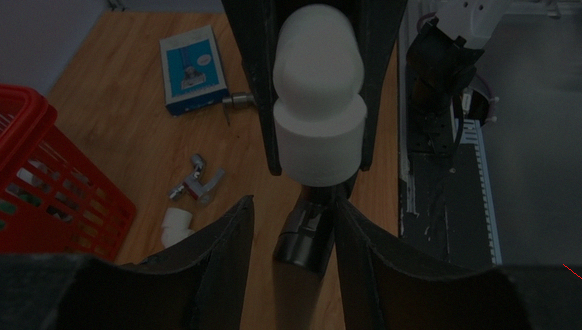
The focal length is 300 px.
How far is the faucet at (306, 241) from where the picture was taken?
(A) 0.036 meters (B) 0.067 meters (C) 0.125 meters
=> (C)
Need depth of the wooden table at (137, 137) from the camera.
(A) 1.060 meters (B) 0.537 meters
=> (B)
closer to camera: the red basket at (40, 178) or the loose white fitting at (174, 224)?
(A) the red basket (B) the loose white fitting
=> (A)
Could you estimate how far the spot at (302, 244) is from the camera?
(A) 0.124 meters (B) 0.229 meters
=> (A)
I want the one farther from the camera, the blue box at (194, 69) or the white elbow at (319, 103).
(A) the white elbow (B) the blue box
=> (B)
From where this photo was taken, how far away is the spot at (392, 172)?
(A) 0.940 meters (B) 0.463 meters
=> (B)
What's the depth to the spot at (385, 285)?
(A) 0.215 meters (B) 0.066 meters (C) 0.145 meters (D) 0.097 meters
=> (B)
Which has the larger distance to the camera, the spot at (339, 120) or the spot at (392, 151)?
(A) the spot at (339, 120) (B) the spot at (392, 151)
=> (B)
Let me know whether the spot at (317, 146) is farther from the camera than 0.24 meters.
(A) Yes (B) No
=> (B)
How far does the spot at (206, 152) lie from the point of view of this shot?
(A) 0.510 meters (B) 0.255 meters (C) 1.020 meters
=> (A)
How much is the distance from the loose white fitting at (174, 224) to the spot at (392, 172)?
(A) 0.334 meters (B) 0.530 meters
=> (A)
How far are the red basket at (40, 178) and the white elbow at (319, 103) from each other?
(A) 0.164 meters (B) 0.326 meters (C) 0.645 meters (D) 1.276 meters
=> (B)
